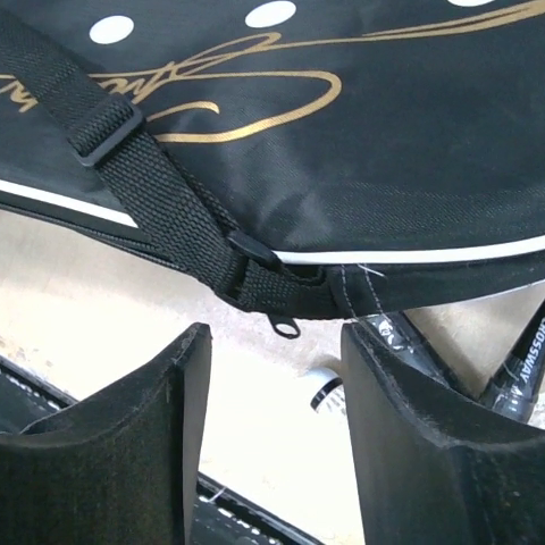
### are my fingertips right of the bag near (362,158)?
no

### Which horizontal direction in the frame leads the strap near (182,218) to the bag near (362,158)?
right

